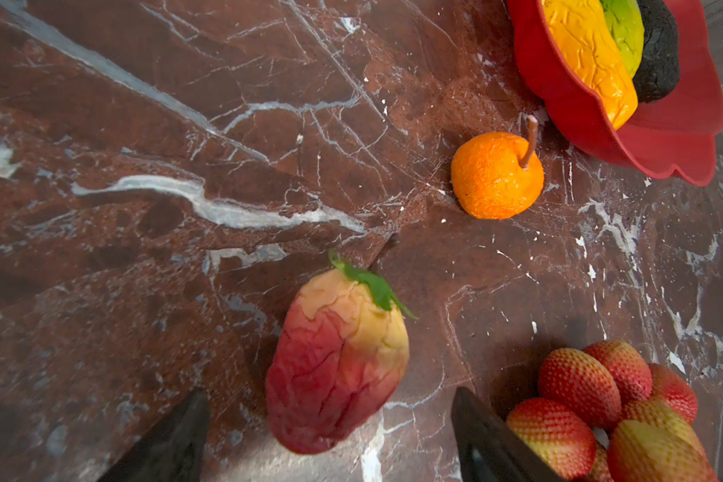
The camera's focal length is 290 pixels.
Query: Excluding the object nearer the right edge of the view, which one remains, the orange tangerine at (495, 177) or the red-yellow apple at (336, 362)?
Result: the red-yellow apple
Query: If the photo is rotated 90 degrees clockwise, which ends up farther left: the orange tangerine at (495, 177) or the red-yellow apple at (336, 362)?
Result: the red-yellow apple
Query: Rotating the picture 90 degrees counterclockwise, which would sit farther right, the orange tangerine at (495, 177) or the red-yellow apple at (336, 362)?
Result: the red-yellow apple
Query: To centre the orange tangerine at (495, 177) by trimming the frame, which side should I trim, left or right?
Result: left
